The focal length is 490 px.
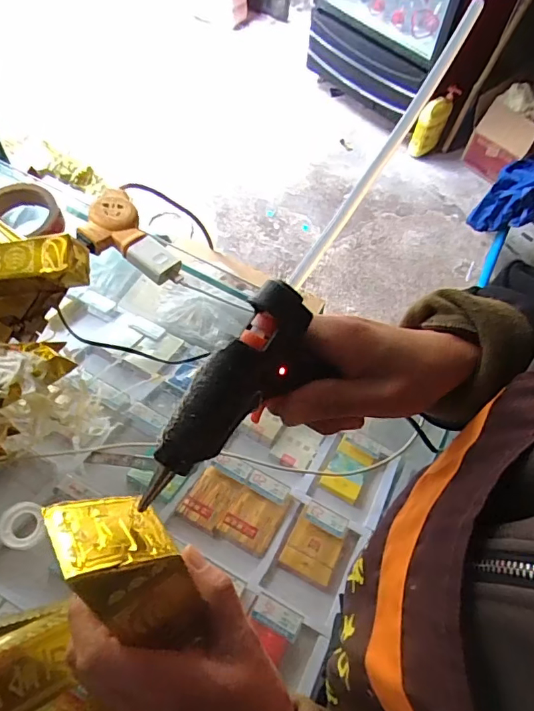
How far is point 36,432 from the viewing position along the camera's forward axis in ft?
1.640

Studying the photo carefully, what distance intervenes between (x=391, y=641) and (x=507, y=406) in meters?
0.139

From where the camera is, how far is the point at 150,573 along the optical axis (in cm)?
21.1

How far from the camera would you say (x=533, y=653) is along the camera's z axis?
173mm

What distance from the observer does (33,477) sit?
0.584 metres

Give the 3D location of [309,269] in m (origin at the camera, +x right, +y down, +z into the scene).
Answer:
(0.021, -0.043, 0.246)

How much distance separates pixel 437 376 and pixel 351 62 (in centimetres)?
187.2

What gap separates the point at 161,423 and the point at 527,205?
4.305 feet

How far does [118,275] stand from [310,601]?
608 mm

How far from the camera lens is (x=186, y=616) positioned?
0.789ft

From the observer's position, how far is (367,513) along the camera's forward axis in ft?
2.122

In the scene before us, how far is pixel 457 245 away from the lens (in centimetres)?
177.8

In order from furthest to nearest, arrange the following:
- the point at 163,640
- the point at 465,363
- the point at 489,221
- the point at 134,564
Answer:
the point at 489,221 > the point at 465,363 > the point at 163,640 > the point at 134,564

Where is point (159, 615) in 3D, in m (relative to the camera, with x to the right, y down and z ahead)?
(-0.052, 0.126, 0.231)

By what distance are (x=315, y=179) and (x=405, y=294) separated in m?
0.620

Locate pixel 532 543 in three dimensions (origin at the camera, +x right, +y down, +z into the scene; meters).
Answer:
(0.108, 0.077, 0.193)

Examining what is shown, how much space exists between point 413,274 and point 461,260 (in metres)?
0.184

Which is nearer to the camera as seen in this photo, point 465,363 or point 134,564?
point 134,564

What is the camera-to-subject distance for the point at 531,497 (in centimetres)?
21.2

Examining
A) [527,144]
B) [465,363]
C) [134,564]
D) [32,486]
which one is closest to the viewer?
[134,564]

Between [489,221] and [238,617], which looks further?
[489,221]

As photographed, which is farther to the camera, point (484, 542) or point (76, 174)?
point (76, 174)

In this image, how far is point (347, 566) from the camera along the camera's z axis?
59.2 centimetres
